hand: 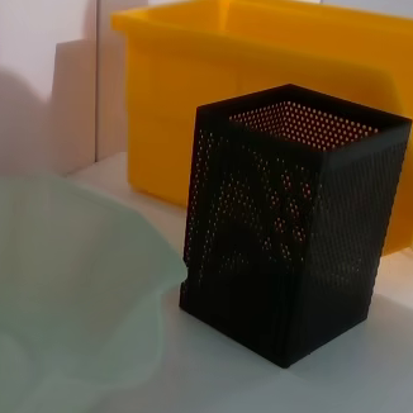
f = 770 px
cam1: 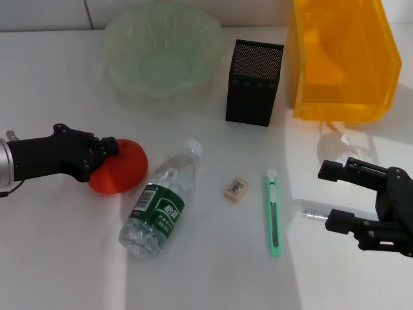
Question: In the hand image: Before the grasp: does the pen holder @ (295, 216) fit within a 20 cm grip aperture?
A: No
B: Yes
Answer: B: Yes

